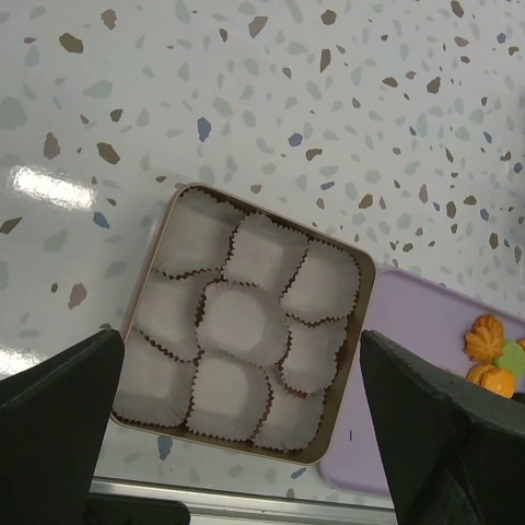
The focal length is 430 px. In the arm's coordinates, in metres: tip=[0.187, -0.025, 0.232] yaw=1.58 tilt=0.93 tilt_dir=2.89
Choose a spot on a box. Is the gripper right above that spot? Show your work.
Box: at (311, 454)
Where the gripper would land: (163, 307)
Offset right in the image ~ 0.119 m
Offset up in the image ~ -0.124 m
Image right, in the arm's axes = (cos(yaw), sin(yaw)) = (cos(1.58), sin(1.58)) = (-0.009, 1.000)
Image up, in the arm's axes = (-sin(yaw), cos(yaw)) = (-1.000, -0.009)
Move = offset right * image right + offset up * image up = 0.119 * (-0.009, 1.000) + (-0.124) * (-1.000, -0.009) = (0.123, 0.120) m
Target = tip + move = (0.187, -0.025) + (0.123, 0.120) = (0.310, 0.095) m
Length of the move = sqrt(0.123**2 + 0.120**2) = 0.172 m
Lined up (within 0.02 m)? 0.172 >= 0.02, so no
